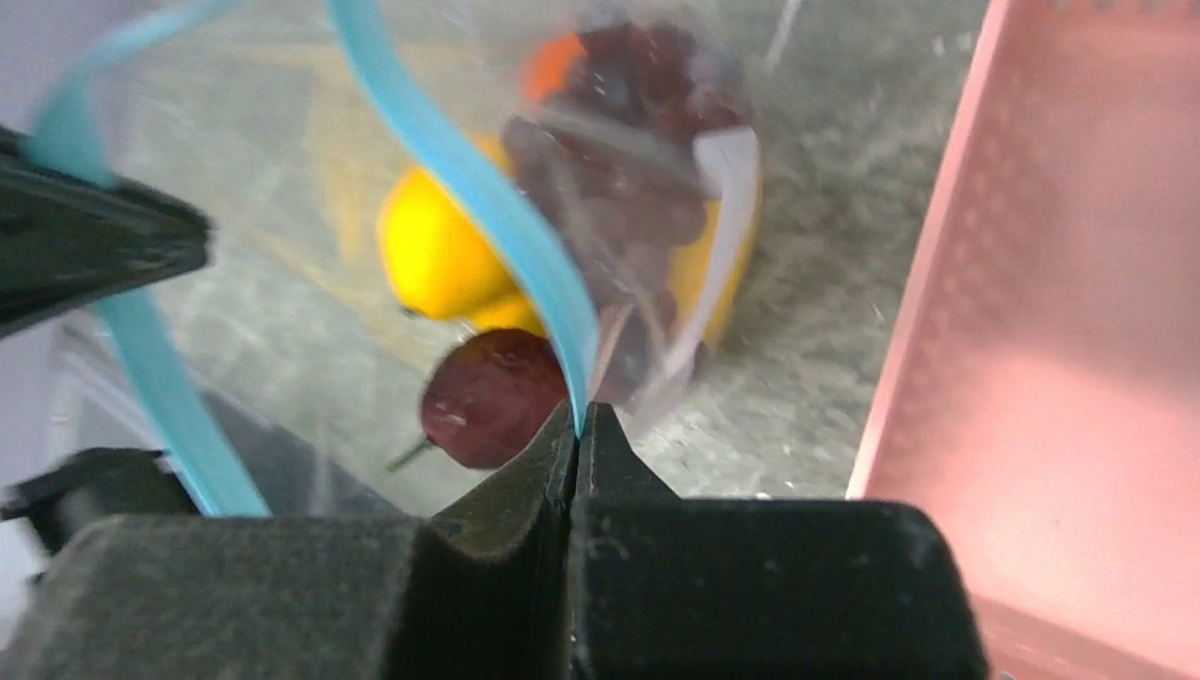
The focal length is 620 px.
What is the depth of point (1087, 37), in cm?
24.6
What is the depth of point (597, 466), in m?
0.10
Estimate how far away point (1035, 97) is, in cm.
25.6
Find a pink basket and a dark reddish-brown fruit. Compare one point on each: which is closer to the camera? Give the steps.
Pink basket: at (1030, 438), depth ≈ 26.6 cm
Dark reddish-brown fruit: at (497, 386), depth ≈ 22.7 cm
Comparison: 22.7 < 26.6
Answer: dark reddish-brown fruit
